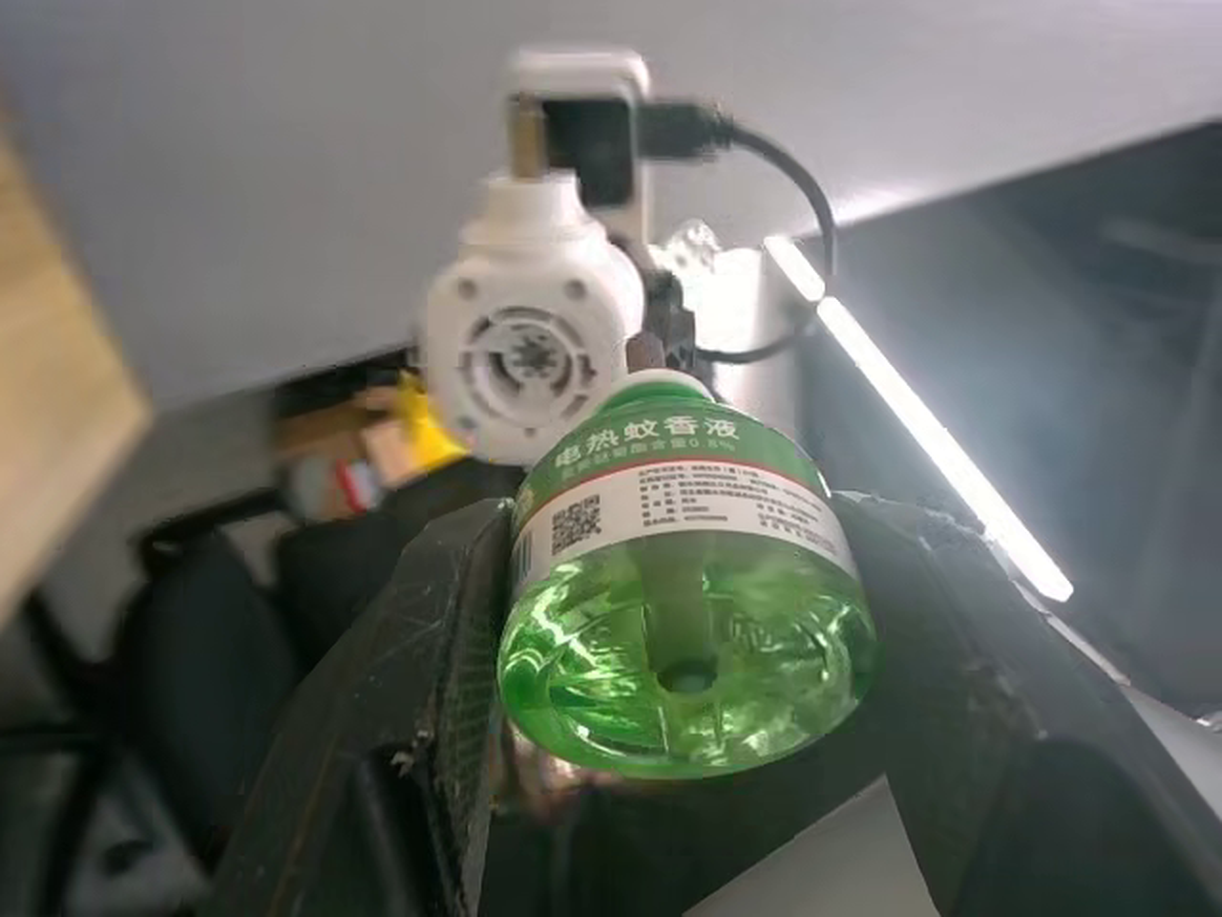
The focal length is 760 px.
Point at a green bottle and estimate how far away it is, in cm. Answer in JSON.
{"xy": [690, 631], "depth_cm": 7.9}
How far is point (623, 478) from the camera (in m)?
0.082
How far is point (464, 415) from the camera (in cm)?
18.8
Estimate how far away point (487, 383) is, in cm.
18.3
